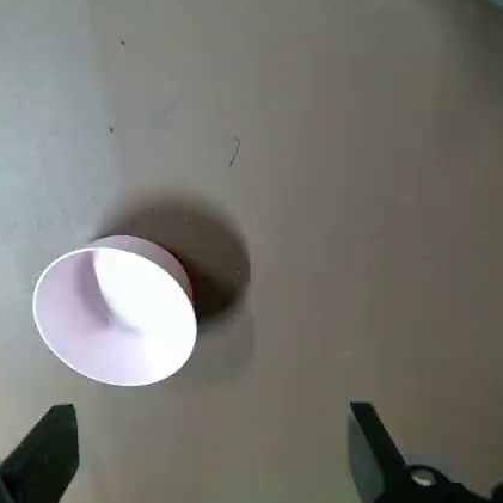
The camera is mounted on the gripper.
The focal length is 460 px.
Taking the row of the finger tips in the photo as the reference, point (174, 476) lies below it.
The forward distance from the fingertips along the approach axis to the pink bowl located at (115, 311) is 239 mm.
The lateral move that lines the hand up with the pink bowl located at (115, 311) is 101 mm left.
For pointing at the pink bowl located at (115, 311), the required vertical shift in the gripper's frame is down.
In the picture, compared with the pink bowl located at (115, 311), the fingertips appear lower.
